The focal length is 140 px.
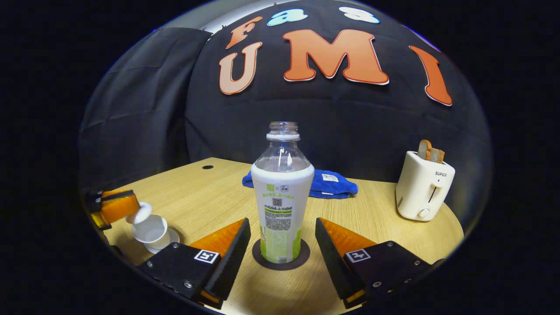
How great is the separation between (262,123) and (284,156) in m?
0.475

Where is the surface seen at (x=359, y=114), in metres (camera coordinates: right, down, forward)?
(0.246, -0.167, 0.369)

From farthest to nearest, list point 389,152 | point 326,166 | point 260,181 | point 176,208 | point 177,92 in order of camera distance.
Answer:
point 177,92
point 326,166
point 389,152
point 176,208
point 260,181

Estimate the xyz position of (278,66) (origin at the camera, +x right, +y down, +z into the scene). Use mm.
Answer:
(-12, -417, 429)

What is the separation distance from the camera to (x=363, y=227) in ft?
0.756

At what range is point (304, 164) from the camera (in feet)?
0.385

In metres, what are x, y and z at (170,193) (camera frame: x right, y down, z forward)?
(-0.356, 0.117, 0.337)

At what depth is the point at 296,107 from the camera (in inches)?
18.11

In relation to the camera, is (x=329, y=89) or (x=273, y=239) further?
(x=329, y=89)

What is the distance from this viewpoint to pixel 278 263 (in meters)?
0.150

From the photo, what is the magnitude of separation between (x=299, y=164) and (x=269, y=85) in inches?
19.66

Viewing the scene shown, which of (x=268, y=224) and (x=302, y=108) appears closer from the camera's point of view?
(x=268, y=224)

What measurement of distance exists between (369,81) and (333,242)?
47.9 cm

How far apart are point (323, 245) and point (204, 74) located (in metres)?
1.051

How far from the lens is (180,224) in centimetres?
21.7

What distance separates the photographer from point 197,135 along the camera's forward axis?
31.49 inches

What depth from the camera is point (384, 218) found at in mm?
245

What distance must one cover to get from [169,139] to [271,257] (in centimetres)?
92.3

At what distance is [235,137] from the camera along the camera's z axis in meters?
0.643

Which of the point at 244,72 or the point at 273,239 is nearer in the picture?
the point at 273,239

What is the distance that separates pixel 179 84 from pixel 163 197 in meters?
0.903

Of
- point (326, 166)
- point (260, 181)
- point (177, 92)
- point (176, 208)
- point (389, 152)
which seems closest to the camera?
point (260, 181)

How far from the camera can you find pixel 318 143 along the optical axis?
47.3 cm
